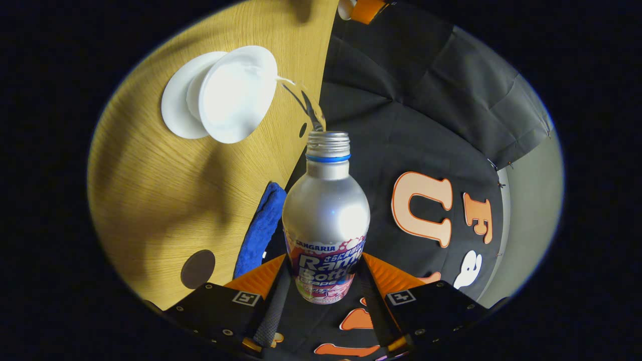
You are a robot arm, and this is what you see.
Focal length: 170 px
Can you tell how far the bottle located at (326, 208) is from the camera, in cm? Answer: Its depth is about 9.1 cm.
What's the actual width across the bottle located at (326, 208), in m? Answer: Somewhere near 0.055 m.
